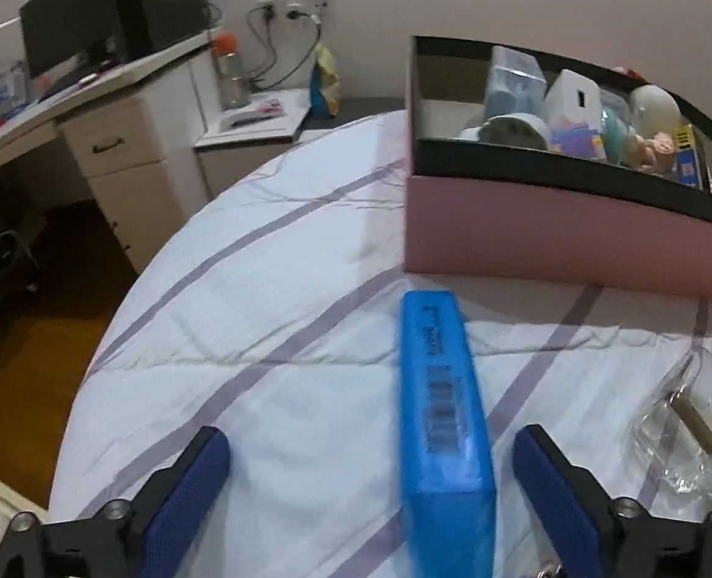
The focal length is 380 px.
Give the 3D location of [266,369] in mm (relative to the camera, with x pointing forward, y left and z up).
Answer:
(123, 30, -27)

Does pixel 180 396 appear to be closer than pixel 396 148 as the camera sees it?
Yes

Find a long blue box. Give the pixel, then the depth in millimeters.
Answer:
[445, 443], 84 millimeters

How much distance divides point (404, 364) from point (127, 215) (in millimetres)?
1096

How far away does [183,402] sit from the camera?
11.5cm

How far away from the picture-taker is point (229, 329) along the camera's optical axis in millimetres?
136

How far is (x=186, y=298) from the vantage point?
148mm

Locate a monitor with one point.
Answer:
(70, 26)

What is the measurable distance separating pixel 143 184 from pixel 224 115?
0.349m

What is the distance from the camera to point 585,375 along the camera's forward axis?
0.114 meters

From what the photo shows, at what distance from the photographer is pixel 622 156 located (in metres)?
0.178

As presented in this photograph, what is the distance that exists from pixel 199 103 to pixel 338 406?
1099mm

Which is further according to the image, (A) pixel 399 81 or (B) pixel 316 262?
(A) pixel 399 81

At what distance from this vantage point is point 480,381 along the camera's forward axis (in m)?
0.116

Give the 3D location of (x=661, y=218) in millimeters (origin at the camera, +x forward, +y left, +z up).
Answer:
(113, -121, 32)

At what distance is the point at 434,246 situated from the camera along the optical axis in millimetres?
143

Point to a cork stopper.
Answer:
(694, 421)

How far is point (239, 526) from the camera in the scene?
8.7cm

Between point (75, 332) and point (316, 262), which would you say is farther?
point (75, 332)

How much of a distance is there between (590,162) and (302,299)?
0.119 meters
